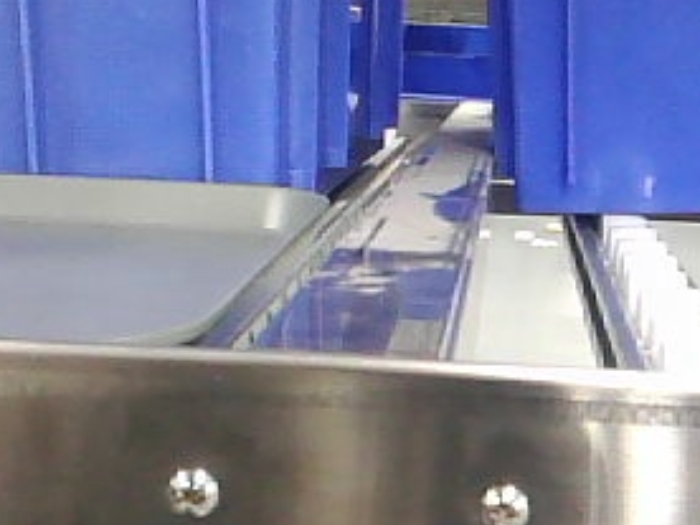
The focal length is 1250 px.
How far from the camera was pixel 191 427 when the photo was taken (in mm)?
231

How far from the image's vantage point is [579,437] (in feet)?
0.733

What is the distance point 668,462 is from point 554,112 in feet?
1.263

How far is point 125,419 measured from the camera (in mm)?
231

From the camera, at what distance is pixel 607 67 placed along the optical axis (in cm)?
58.2

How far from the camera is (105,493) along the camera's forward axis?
0.770ft

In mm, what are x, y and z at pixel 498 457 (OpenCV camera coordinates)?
(27, 36, 227)

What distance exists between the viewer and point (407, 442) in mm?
227

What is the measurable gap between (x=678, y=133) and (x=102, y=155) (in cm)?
26.7

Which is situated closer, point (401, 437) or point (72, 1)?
point (401, 437)

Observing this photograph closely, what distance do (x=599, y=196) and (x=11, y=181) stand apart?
272 millimetres

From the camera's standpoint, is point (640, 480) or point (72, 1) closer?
point (640, 480)

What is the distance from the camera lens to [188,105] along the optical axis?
1.599ft

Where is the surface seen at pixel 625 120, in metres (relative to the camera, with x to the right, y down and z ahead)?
(0.131, -0.068, 0.589)

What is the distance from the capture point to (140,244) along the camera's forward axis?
446 millimetres

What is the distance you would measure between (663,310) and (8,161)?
0.250 metres

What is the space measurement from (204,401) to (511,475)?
5.7 cm

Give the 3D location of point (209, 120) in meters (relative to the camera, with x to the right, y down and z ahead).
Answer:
(-0.052, -0.054, 0.486)

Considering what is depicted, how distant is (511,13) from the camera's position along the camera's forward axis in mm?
581
